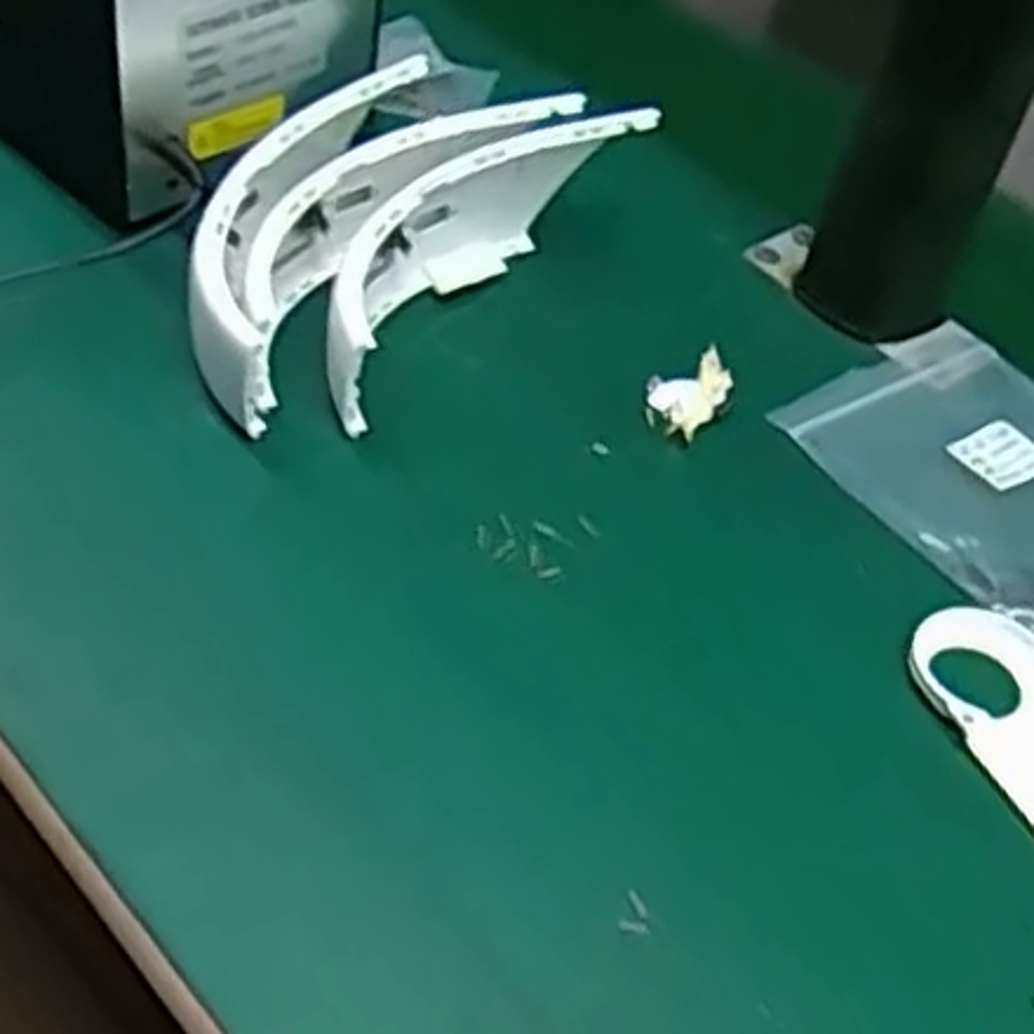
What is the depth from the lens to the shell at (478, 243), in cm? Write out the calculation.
Opposite edges: (650, 107), (343, 430)
Real span parallel to the image plane ≈ 16.2 cm
Span in the image = √((650 − 343)² + (430 − 107)²) = 446 px
Focal length ≈ 1410 px
Depth = focal length × real span / span in the image = 1410 × 16.2 / 446 = 51.2 cm
